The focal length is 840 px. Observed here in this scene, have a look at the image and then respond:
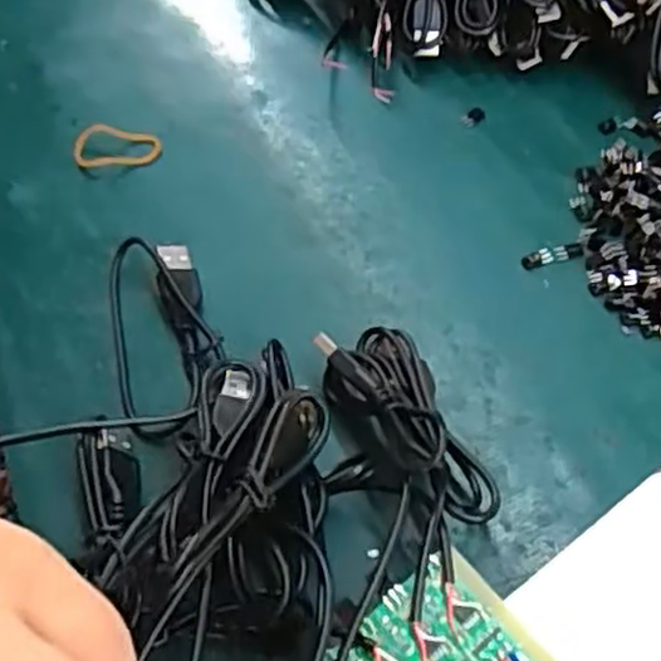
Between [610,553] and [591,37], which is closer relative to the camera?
[610,553]

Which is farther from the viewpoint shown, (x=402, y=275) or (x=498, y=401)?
(x=402, y=275)

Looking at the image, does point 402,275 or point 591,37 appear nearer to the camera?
point 402,275

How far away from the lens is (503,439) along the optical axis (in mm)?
300

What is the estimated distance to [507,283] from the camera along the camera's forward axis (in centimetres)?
33.5

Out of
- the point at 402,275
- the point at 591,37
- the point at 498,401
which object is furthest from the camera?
the point at 591,37

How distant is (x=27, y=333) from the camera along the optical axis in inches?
13.45

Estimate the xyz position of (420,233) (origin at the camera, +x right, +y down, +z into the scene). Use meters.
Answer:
(0.039, -0.042, 0.355)

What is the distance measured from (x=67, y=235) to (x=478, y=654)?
0.237m

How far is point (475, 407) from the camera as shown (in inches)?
12.13

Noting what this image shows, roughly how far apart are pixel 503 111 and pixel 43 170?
0.208 m

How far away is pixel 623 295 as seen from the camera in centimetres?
31.8

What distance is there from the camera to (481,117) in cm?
37.9

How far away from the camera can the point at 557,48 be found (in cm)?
38.4

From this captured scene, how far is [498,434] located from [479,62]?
19.4 cm

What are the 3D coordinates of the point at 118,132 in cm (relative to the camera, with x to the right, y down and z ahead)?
(-9.4, -9.1, 38.9)

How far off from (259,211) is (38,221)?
0.091 m

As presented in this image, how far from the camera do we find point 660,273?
317mm

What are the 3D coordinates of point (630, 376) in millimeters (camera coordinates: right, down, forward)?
(113, 17, 306)

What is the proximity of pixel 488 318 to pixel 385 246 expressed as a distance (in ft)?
0.181

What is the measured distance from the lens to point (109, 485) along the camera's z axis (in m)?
0.286

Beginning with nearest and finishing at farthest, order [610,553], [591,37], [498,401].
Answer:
[610,553], [498,401], [591,37]

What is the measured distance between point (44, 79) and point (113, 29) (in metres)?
0.046
